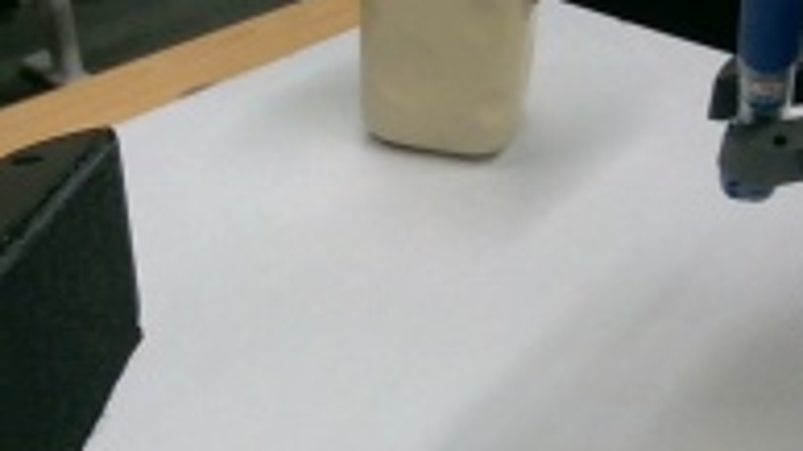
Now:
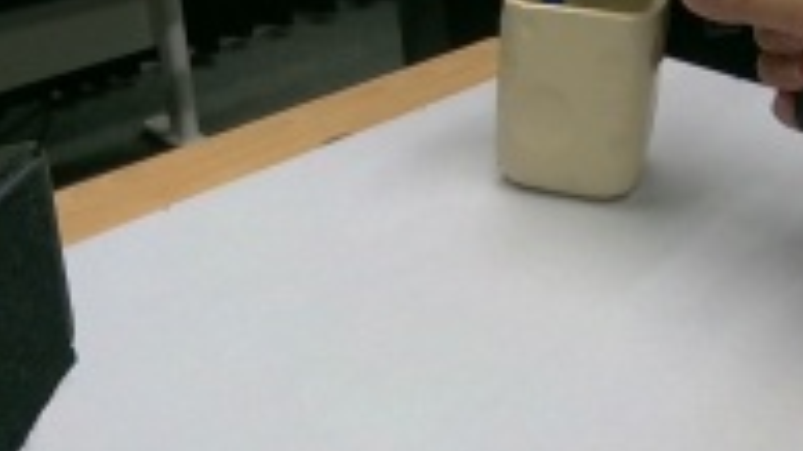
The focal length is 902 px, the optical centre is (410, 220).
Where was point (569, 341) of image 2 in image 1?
[430, 320]
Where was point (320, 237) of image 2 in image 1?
[166, 207]
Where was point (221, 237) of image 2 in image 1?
hidden
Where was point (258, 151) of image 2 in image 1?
[109, 105]
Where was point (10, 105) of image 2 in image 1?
out of view
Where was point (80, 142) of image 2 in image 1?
out of view
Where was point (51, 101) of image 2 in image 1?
out of view
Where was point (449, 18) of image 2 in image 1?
out of view
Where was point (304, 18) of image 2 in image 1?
out of view
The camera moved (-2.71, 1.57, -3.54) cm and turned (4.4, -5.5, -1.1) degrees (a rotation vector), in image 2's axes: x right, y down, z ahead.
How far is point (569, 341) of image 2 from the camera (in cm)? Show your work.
Match in image 1: (430, 320)
Lens distortion: small
With the camera's turn undone = (430, 320) rotated by (-4.4, 5.5, 1.1) degrees = (515, 393)
Parallax in x = 515 - 569 = -54 px
Pixels from centre = 515 - 410 = 105 px
Depth = (focal length * move right - pixels from centre * move ahead) / parallax = (902 * (-2.71) - 105 * (-3.54)) / (-54) = (-2444.42 - (-371.7)) / (-54) = -2072.72 / (-54) = 38.4 cm
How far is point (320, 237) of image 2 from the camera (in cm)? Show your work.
Match in image 1: (166, 207)
Lens distortion: small
With the camera's turn undone = (166, 207) rotated by (-4.4, 5.5, 1.1) degrees = (256, 272)
Parallax in x = 256 - 320 = -64 px
Pixels from centre = 256 - 410 = -154 px
Depth = (focal length * move right - pixels from centre * move ahead) / parallax = (902 * (-2.71) - (-154) * (-3.54)) / (-64) = (-2444.42 - 545.16) / (-64) = -2989.58 / (-64) = 46.7 cm
